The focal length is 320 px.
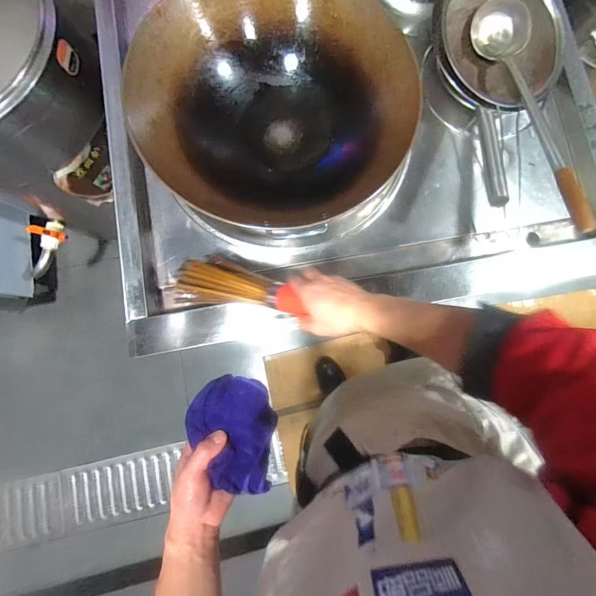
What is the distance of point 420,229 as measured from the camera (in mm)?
667

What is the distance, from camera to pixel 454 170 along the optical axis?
66.4cm

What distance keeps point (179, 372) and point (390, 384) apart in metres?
1.117

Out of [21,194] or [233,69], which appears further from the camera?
[21,194]

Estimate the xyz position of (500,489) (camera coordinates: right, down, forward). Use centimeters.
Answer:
(15.8, 14.6, 24.6)

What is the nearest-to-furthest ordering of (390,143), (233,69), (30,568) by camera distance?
1. (390,143)
2. (233,69)
3. (30,568)

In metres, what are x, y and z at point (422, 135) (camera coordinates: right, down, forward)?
(0.281, -0.363, 0.674)

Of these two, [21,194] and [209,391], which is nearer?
[209,391]

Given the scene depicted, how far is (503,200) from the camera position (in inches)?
19.34

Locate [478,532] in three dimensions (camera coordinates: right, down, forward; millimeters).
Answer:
(123, 157, 218)

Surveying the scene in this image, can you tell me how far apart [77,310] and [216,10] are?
130.3 cm

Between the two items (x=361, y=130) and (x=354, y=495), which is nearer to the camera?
(x=354, y=495)

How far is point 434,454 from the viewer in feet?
1.181

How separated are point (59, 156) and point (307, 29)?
0.727 meters

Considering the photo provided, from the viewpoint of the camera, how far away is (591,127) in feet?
2.002

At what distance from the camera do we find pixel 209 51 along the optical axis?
617 millimetres

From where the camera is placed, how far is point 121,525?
55.44 inches

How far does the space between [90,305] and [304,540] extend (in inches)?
58.48

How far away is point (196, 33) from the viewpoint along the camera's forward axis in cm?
59.6

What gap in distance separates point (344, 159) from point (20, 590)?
1.963 meters

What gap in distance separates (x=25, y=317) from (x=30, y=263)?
0.239 meters

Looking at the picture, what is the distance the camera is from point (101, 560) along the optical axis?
1.410 meters

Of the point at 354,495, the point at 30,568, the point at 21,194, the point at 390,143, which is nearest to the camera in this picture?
the point at 354,495
